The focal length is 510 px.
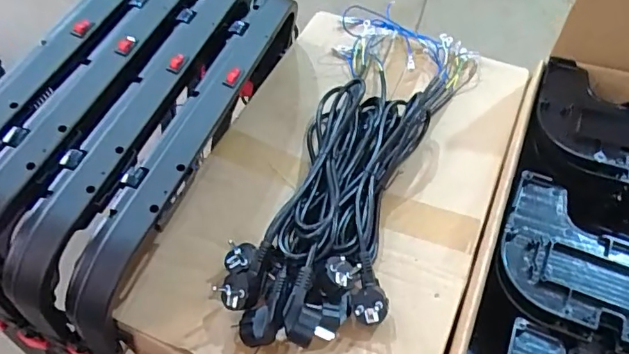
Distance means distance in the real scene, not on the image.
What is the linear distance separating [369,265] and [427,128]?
0.736ft

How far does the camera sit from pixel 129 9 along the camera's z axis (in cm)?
66.6

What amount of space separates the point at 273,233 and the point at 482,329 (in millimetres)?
268

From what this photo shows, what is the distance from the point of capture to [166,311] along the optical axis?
1.731ft

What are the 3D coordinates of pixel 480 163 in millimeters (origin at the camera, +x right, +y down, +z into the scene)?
(210, -17, 632)

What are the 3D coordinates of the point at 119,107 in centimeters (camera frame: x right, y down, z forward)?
(-21.1, -7.5, 57.0)

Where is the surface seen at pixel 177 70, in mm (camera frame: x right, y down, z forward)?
(-157, -123, 601)

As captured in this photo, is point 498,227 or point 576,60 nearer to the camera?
point 498,227

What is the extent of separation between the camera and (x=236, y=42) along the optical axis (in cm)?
62.7

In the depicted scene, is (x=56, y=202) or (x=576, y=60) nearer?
(x=56, y=202)

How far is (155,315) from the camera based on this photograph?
52.3 cm

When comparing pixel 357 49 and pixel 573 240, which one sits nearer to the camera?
pixel 573 240

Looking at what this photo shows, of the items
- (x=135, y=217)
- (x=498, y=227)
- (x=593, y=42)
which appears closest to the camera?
(x=135, y=217)

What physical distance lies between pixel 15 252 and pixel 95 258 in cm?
8.6

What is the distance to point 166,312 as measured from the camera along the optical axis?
1.730ft

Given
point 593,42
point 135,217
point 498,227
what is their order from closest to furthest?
point 135,217, point 498,227, point 593,42

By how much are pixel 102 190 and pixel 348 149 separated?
275 millimetres

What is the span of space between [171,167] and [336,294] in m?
0.21

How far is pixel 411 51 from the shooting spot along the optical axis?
0.75 meters

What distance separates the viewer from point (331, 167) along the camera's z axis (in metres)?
0.59

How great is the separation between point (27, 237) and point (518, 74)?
24.87 inches

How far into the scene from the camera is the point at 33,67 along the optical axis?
605 millimetres

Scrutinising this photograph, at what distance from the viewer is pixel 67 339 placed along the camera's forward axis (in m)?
0.58
